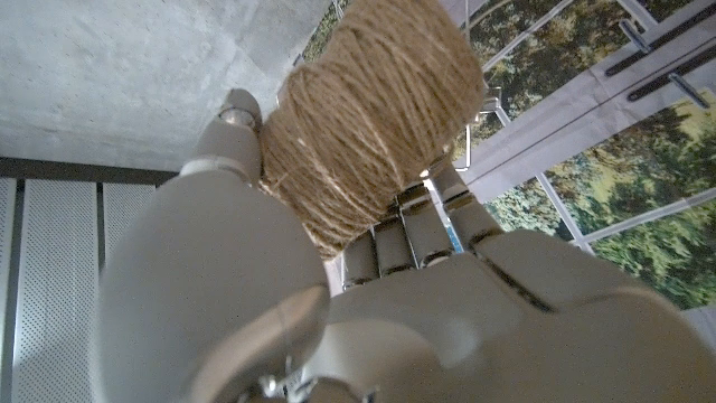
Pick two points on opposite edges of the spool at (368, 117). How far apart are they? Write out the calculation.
Real span ≈ 5.5 cm
Edges: (313, 60), (420, 171)
Span in pixels = √((420 − 313)² + (171 − 60)²) = 154 px
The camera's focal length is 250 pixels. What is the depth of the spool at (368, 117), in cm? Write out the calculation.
Depth = focal length × real span ÷ span in pixels = 250 × 5.5 ÷ 154 = 8.9 cm
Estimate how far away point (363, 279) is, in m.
0.11
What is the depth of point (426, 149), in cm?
9.5
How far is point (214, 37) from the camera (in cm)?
83.8
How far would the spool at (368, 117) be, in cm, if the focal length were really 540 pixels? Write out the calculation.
Depth = focal length × real span ÷ span in pixels = 540 × 5.5 ÷ 154 = 19.3 cm
